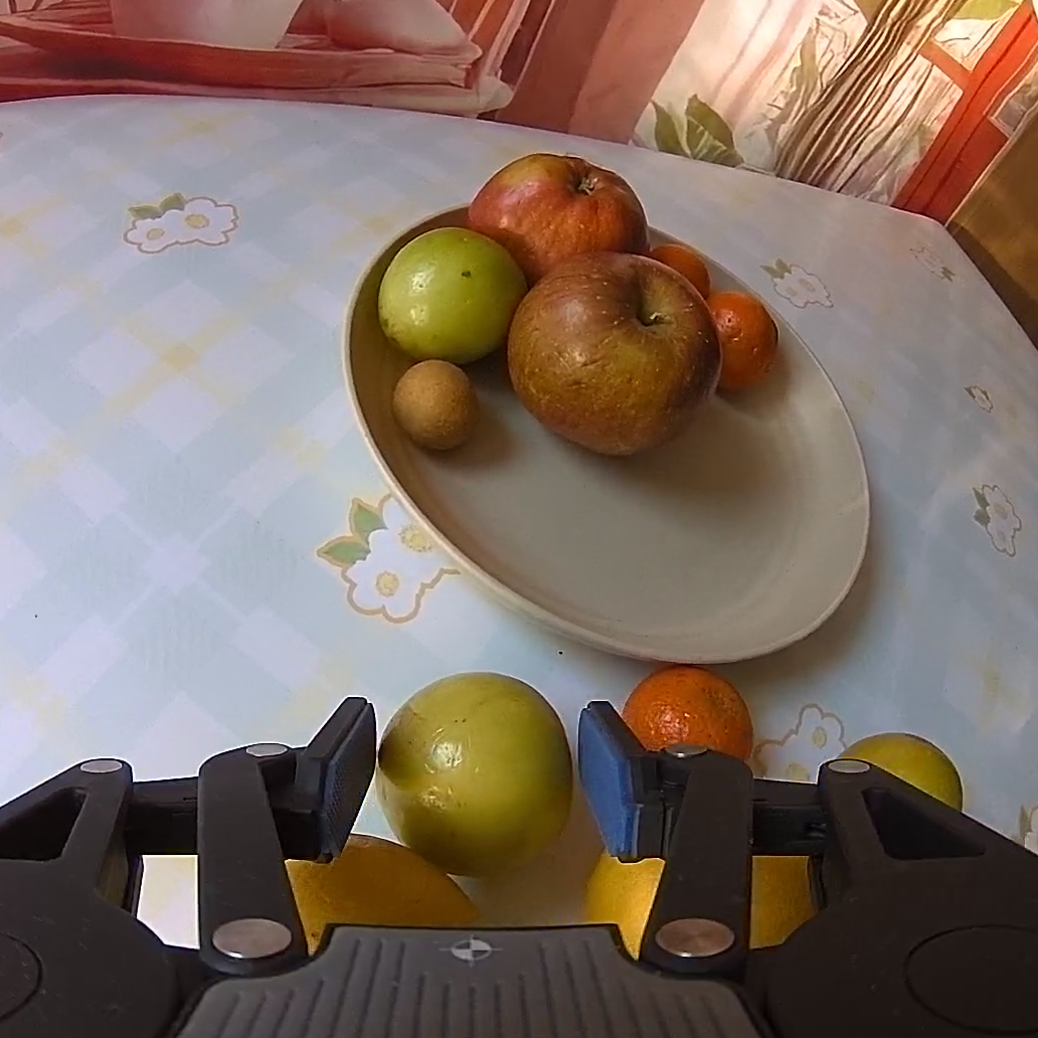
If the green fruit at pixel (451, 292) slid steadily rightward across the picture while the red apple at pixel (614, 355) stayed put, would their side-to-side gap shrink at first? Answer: yes
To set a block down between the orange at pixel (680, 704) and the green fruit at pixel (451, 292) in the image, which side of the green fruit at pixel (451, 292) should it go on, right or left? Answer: right
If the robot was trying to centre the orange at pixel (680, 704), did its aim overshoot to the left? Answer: yes
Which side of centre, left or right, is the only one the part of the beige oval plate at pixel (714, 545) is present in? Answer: right
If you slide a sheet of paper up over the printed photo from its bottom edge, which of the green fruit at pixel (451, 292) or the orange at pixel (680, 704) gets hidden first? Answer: the orange
